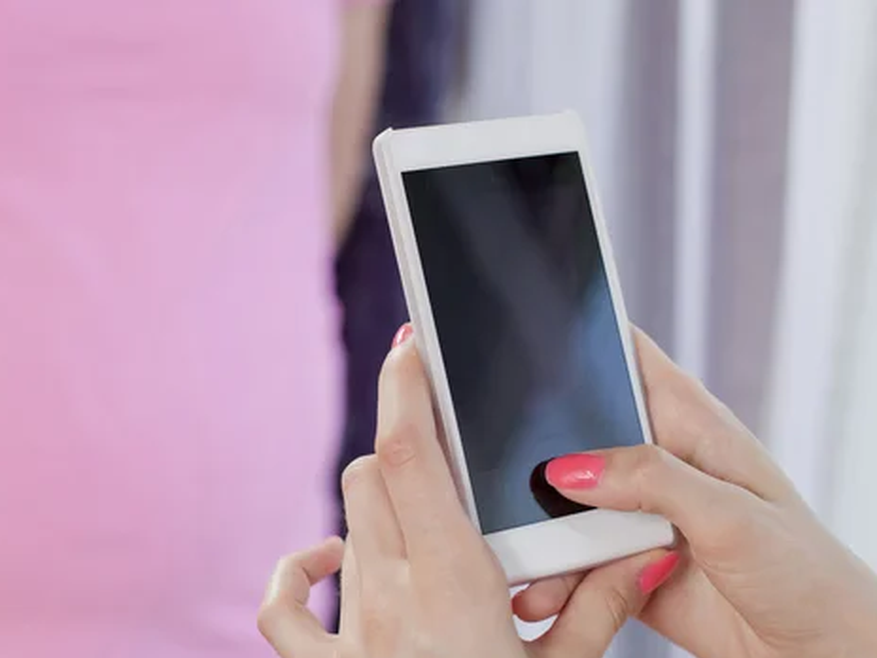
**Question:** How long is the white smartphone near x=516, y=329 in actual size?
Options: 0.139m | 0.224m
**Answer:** 0.139m

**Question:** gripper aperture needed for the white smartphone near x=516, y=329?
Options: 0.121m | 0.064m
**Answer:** 0.064m

